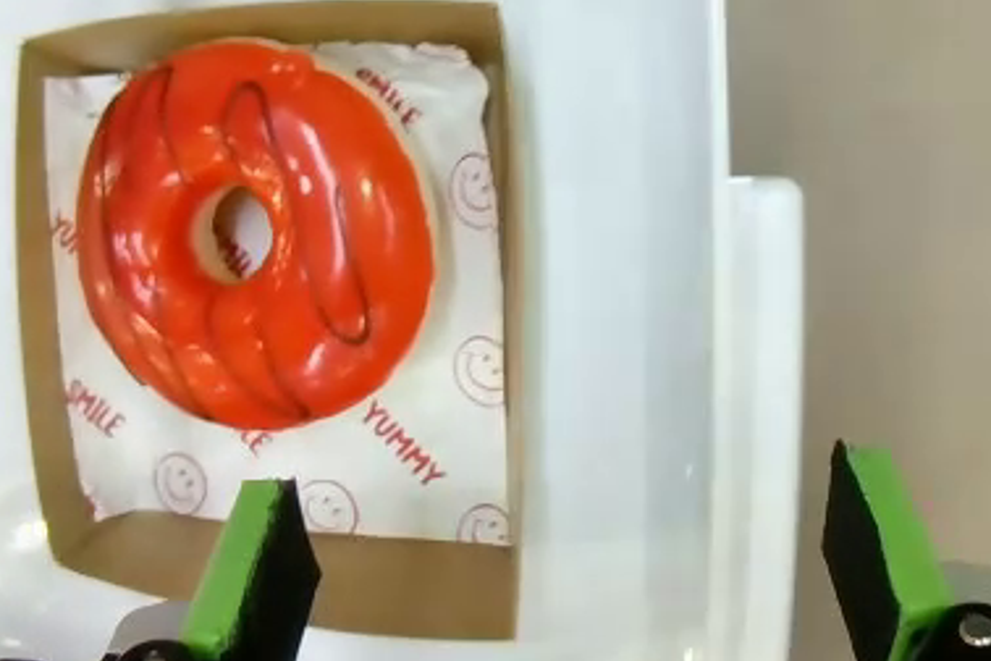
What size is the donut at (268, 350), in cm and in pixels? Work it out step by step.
Real size ≈ 8.8 cm
Edges: (256, 40), (256, 428)
Size in the image = 428 − 40 = 388 px
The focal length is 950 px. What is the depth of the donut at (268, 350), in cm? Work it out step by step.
Distance = focal length × real size / size in the image = 950 × 8.8 / 388 = 21.5 cm
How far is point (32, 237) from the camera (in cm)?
23.1
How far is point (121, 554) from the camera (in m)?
0.23
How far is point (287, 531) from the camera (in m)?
0.13
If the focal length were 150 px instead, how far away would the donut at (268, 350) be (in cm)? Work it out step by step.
Distance = focal length × real size / size in the image = 150 × 8.8 / 388 = 3.4 cm
